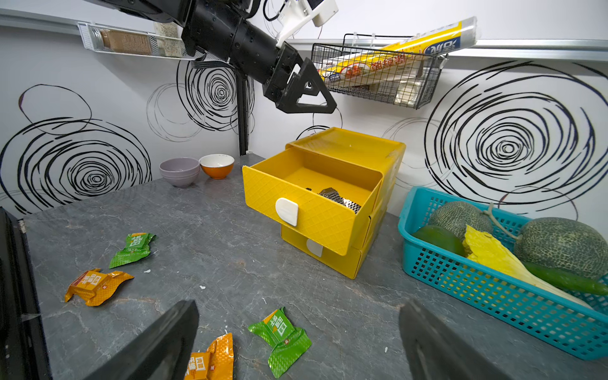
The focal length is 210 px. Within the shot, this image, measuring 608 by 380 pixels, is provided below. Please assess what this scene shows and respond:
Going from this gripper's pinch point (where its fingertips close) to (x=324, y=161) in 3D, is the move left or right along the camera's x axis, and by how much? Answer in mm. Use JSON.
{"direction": "right", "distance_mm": 49}

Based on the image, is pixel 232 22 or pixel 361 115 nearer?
pixel 232 22

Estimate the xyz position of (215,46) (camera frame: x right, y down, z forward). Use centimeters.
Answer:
(-10.6, -17.0, 27.1)

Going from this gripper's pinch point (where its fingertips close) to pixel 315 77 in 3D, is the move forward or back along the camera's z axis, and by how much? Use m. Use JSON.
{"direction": "forward", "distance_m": 0.179}

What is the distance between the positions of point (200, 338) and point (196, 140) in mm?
715

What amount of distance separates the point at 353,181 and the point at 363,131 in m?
0.341

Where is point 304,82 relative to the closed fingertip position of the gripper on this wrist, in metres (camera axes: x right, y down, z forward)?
(0.007, -0.178, 0.175)

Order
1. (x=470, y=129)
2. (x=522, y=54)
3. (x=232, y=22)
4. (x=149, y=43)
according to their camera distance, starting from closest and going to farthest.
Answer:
(x=232, y=22) < (x=522, y=54) < (x=470, y=129) < (x=149, y=43)

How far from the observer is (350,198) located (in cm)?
38.3

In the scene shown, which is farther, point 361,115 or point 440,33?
point 361,115

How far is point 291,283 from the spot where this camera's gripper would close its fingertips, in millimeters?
339

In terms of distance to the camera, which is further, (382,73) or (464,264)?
(382,73)

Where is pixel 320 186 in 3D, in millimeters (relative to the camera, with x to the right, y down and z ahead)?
(44, -4, 409)

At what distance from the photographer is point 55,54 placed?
516 mm

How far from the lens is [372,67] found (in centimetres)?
44.1

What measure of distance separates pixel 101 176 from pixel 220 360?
0.674m

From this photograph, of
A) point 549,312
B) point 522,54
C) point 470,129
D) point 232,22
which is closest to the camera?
point 232,22

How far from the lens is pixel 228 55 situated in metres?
0.280

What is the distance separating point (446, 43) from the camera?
1.181 feet

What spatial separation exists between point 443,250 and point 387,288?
124 mm

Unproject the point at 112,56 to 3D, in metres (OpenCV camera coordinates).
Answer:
(-0.520, -0.348, 0.595)

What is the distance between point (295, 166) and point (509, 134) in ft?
1.597

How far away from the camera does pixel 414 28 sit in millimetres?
519

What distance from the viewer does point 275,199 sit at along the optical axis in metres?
0.311

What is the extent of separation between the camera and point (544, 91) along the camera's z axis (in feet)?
1.400

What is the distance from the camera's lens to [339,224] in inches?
10.22

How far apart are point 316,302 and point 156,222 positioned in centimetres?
42.9
